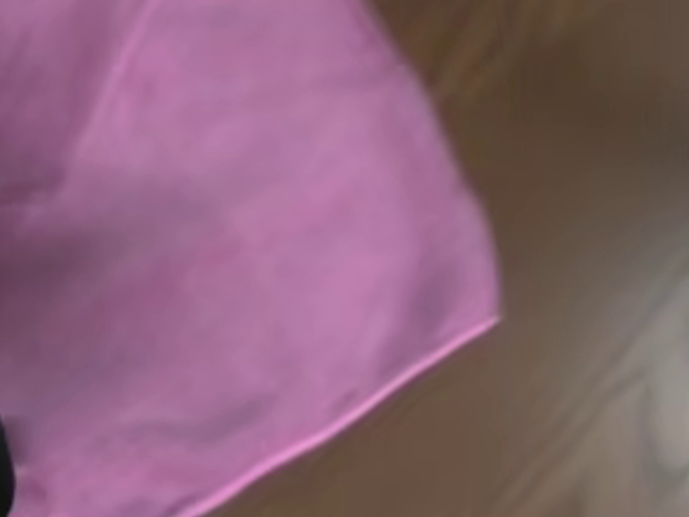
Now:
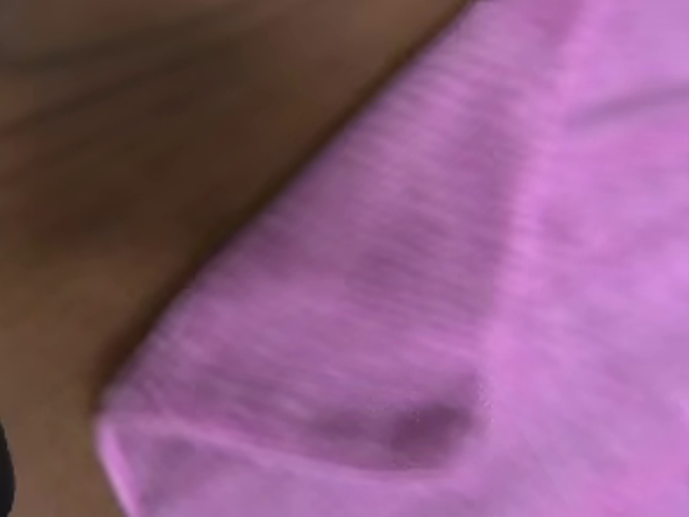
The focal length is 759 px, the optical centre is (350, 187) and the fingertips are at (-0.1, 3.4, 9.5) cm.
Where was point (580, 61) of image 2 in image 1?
out of view
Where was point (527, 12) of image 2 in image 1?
out of view
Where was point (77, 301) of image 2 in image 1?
out of view
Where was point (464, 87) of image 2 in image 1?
out of view
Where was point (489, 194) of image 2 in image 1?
[89, 54]
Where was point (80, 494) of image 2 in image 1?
out of view
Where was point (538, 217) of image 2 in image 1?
[127, 76]
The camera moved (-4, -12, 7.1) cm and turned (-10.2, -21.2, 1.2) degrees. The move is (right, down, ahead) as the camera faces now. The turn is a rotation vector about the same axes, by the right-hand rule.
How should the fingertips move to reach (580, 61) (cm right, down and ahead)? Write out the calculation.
In image 1: out of view, so can't triangulate
Depth by eye ≈ 28.5 cm
Right of the camera = (x - centre x) · depth / focal length = (580 - 350) · 28.5 / 759 = 8.6 cm
Down from the camera = (y - centre y) · depth / focal length = (61 - 187) · 28.5 / 759 = -4.7 cm
Offset = (right, down, depth) - fingertips = (8.6, -4.7, 28.5) - (-0.1, 3.4, 9.5) = (8.7, -8.1, 19.0) cm
If I closed now, would that point be between the fingertips? no
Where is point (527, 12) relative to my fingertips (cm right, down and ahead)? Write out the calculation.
In image 1: out of view, so can't triangulate
Depth by eye ≈ 28.9 cm
Right of the camera = (x - centre x) · depth / focal length = (527 - 350) · 28.9 / 759 = 6.7 cm
Down from the camera = (y - centre y) · depth / focal length = (12 - 187) · 28.9 / 759 = -6.7 cm
Offset = (right, down, depth) - fingertips = (6.7, -6.7, 28.9) - (-0.1, 3.4, 9.5) = (6.8, -10.1, 19.4) cm
If I closed now, would that point be between the fingertips? no
